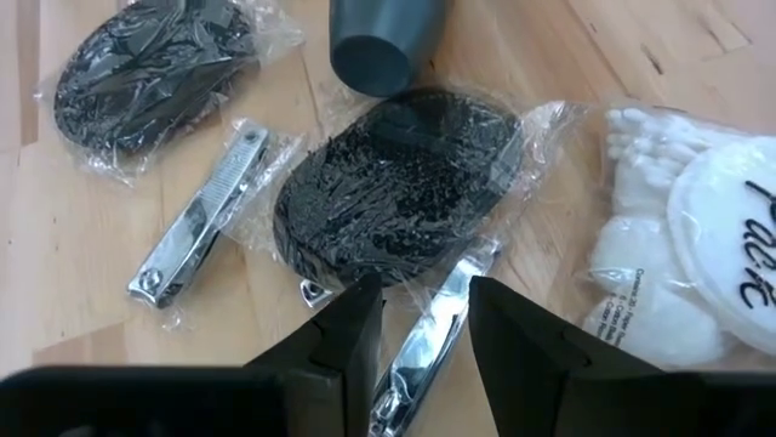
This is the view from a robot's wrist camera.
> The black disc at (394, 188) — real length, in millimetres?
92 mm.
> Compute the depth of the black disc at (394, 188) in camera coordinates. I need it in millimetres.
128 mm.
